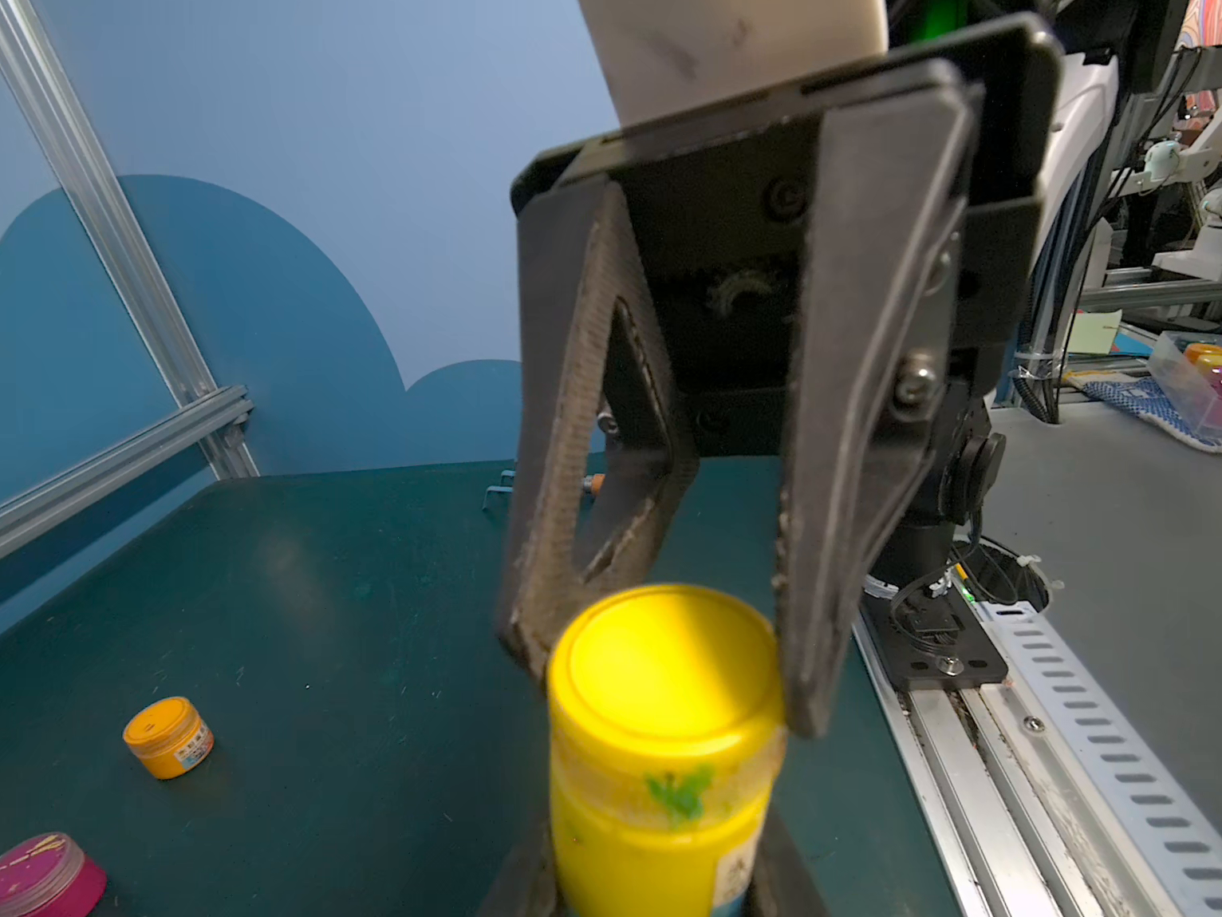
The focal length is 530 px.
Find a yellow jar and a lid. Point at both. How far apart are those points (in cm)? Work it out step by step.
Yellow jar: at (650, 828), depth ≈ 6.2 cm
Lid: at (664, 662), depth ≈ 7.0 cm
Difference in the image plane ≈ 1.6 cm
Depth difference = 7.0 - 6.2 = 0.8 cm
Total distance = sqrt(difference in the image plane^2 + depth difference^2) = sqrt(1.6^2 + 0.8^2) = 1.8 cm
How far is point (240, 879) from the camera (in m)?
0.27
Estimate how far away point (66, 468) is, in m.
0.52
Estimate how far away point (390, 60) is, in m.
0.49
